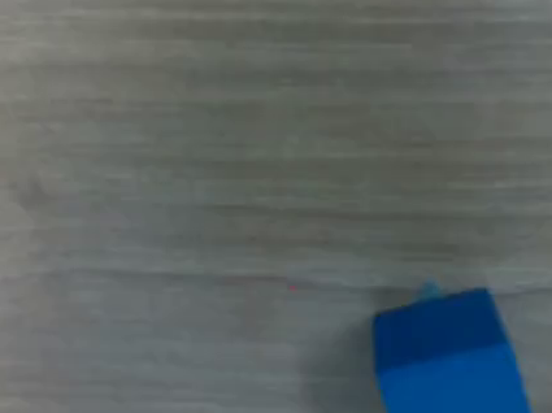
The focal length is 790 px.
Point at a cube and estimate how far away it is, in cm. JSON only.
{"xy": [447, 365], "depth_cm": 14.4}
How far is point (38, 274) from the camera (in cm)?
17.4
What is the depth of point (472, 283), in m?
0.168
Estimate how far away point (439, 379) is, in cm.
14.5
